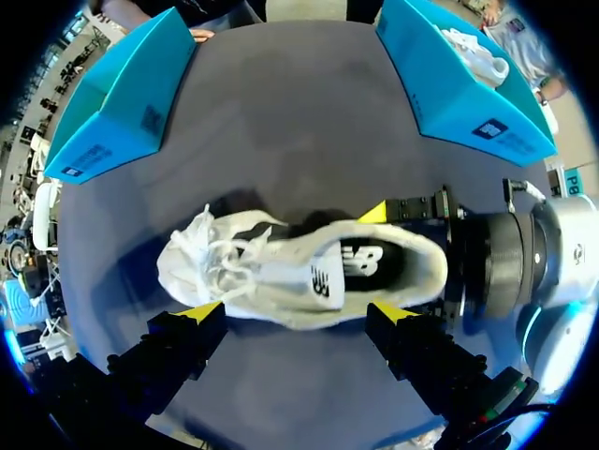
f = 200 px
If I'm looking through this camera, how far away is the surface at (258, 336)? 22.9 cm
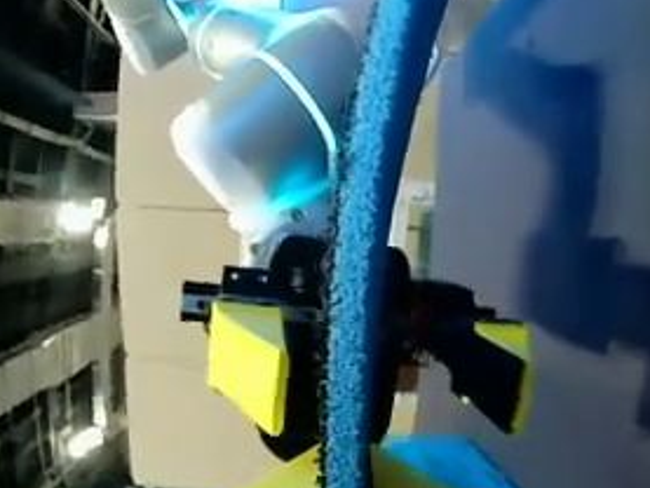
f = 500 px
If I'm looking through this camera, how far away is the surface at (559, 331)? 44.1 cm
